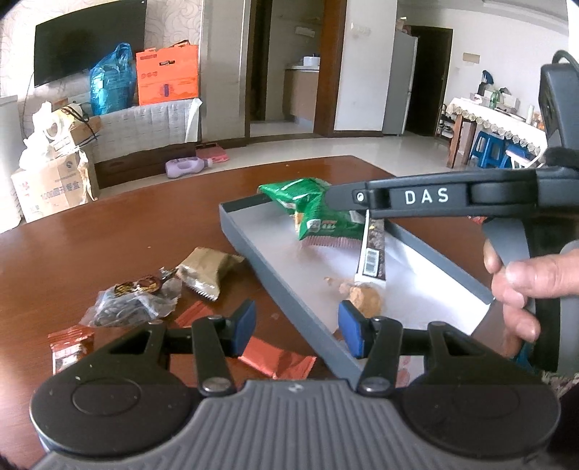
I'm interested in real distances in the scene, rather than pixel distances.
need distance the spot at x=172, y=131 to the spot at x=470, y=85 -> Straight line: 4.5 meters.
What distance is there between the spot at x=349, y=62 and the spot at x=389, y=90? -> About 0.8 meters, straight-line.
Find the depth of the spot at x=473, y=78. -> About 3.1 meters.
How much distance separates the camera from the spot at x=172, y=131? -> The spot at x=172, y=131 sits about 1.6 meters away.
What's the distance to the spot at x=76, y=327 from the camera position? -> Roughly 0.2 meters.
